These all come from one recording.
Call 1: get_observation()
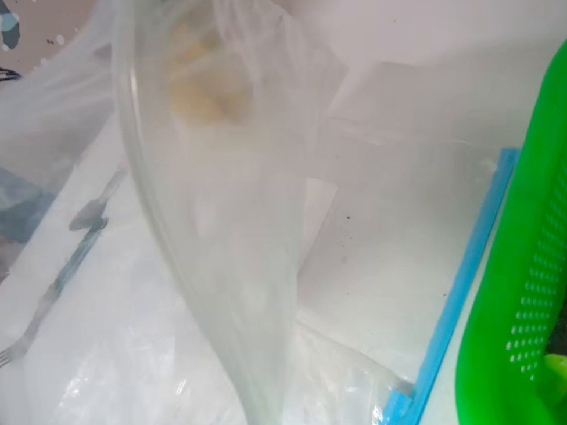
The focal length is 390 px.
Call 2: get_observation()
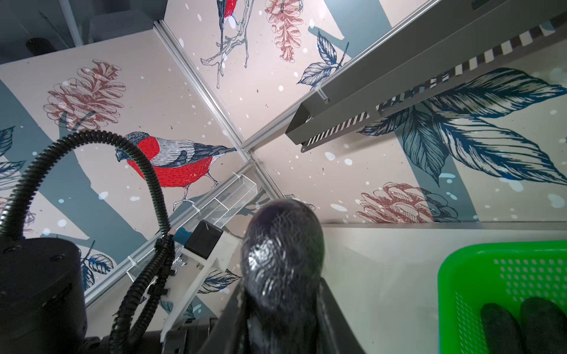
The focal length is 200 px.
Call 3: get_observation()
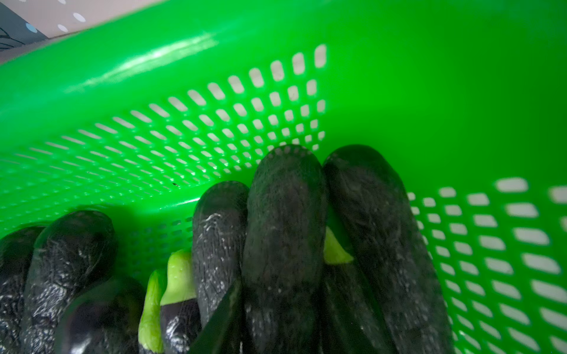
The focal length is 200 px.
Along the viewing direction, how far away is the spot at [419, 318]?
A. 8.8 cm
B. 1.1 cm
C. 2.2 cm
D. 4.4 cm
A.
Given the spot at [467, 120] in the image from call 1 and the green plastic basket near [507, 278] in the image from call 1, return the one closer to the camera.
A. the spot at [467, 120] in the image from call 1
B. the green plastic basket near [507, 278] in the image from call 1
B.
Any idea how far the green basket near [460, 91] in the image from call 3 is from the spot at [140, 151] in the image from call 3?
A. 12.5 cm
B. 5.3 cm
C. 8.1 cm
A.
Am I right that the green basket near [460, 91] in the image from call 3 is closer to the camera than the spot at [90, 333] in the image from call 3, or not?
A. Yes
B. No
A.
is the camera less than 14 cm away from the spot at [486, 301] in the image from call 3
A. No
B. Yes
B.
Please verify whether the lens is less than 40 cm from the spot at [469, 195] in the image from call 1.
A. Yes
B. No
A.
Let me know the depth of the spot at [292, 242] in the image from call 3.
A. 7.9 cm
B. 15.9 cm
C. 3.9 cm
A.
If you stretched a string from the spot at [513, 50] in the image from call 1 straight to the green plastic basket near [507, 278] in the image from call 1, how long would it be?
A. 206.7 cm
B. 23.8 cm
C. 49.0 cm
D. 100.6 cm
B.
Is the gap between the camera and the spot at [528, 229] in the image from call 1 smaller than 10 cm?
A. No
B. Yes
A.
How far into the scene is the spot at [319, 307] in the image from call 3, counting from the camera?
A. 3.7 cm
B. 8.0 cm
B.
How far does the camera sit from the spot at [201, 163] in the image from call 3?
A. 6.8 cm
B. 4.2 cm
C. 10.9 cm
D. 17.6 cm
C.
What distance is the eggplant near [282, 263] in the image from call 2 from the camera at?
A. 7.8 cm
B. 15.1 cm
A.
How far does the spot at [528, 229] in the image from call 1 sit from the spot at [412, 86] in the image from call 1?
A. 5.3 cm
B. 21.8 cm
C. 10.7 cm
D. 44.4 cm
B.
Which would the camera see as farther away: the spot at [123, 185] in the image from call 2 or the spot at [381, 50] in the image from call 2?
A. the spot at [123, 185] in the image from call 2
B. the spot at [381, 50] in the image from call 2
A.
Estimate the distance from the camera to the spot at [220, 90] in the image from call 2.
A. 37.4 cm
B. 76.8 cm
B.
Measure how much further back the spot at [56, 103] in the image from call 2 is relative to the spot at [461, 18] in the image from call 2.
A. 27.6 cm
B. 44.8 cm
A.
